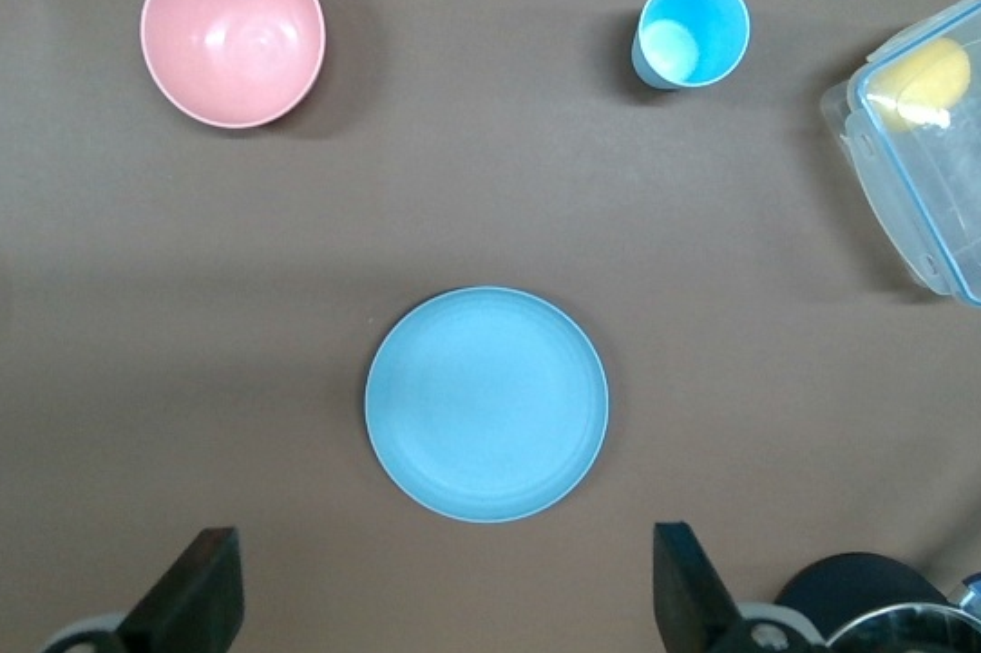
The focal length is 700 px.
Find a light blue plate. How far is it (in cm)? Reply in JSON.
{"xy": [485, 402], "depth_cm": 58.6}
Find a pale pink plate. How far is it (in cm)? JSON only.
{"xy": [232, 15], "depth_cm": 53.6}
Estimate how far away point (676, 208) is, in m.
0.57
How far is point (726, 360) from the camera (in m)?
0.59
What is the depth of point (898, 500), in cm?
60.4
